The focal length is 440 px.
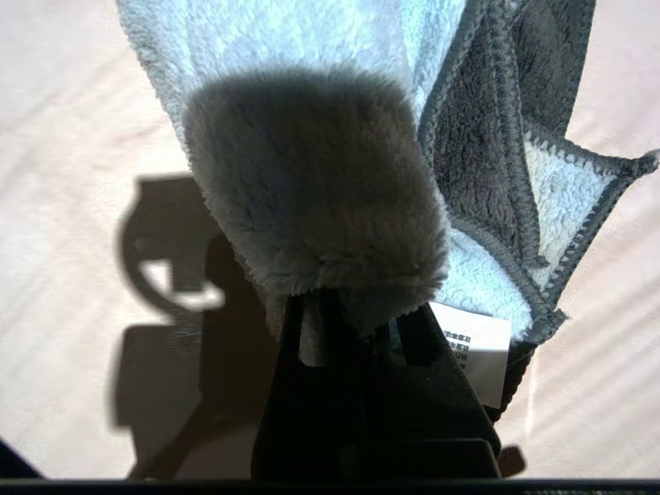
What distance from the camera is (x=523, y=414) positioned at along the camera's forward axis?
0.496 feet

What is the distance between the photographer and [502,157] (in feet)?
0.435

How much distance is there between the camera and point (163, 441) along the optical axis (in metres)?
0.143

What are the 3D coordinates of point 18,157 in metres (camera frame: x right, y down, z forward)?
(-0.092, -0.027, 0.127)

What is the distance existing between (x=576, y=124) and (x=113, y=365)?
163 millimetres

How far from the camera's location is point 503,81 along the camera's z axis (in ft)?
0.419

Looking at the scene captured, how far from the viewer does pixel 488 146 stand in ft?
0.430

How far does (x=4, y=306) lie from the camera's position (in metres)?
0.132

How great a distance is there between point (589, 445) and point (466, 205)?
3.81 inches

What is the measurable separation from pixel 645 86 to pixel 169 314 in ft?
0.542

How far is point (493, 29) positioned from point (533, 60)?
0.051 ft

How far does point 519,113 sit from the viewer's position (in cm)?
13.0

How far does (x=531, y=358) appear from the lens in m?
0.150

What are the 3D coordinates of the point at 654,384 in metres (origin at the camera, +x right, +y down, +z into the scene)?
(0.111, 0.047, 0.154)
